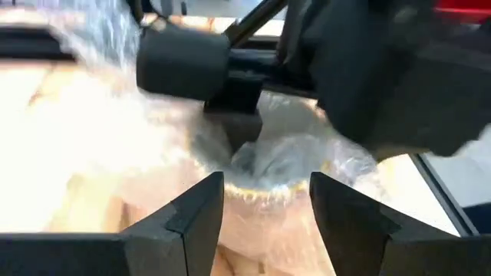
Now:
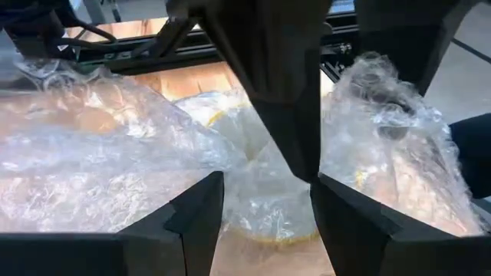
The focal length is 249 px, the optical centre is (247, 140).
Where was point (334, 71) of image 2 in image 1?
hidden
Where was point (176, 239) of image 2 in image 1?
on the gripper
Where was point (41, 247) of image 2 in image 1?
on the gripper
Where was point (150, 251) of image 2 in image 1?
on the gripper
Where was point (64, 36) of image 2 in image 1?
[141, 25]
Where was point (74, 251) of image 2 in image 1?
on the gripper
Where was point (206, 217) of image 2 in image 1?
on the gripper
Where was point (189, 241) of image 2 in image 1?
on the gripper
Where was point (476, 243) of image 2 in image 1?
on the gripper
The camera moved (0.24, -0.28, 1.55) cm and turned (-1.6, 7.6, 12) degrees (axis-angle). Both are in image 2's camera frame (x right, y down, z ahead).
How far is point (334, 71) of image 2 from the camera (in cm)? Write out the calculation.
In image 1: hidden, so can't triangulate
Depth ≈ 39.1 cm
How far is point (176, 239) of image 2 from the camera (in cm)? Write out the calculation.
In image 1: it moves with the camera, so can't triangulate
Depth ≈ 5.4 cm
